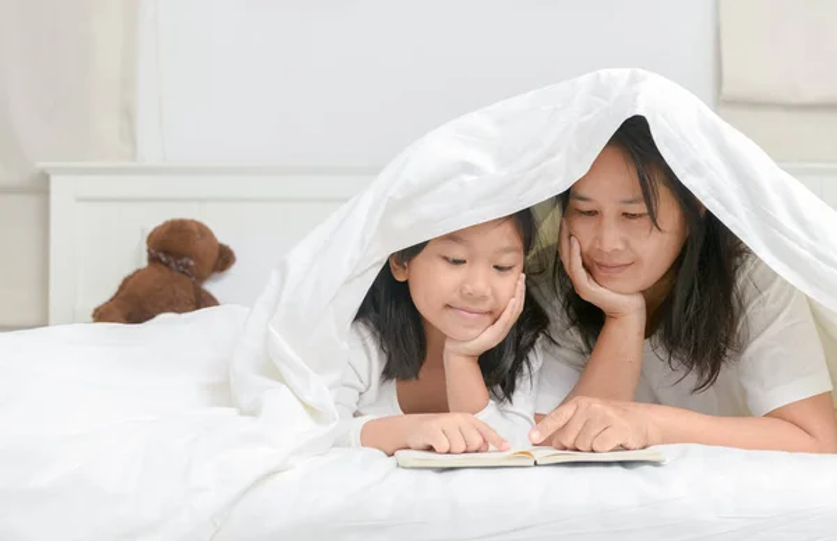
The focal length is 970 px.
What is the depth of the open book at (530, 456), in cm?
105.4
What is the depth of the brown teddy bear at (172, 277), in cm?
217.6
